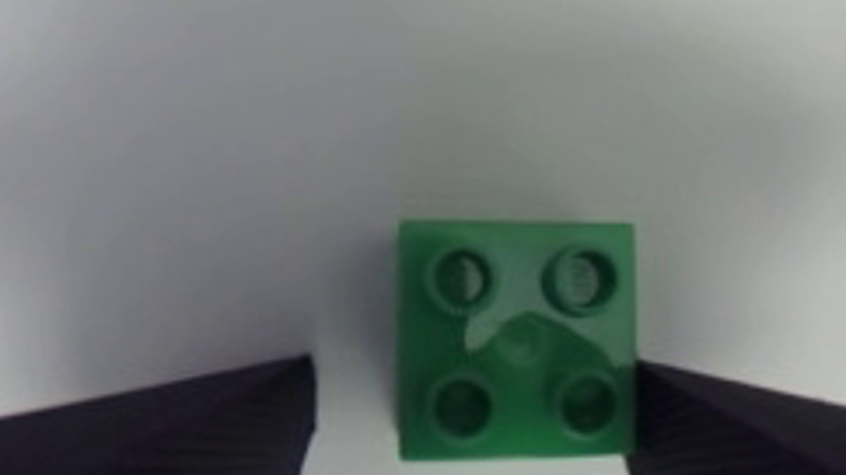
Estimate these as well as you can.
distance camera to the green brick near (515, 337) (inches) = 4
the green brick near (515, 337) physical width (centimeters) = 3
